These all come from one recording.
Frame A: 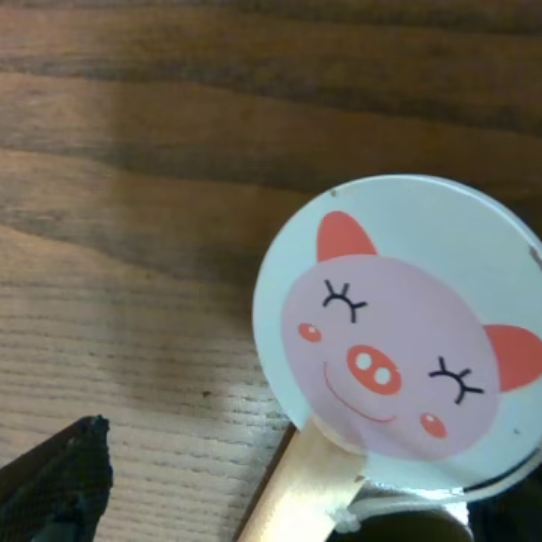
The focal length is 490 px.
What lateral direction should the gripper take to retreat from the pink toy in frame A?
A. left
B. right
A.
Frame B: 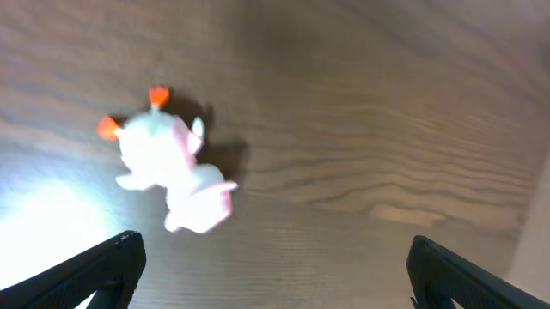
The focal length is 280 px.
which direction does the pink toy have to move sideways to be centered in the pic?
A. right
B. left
A.
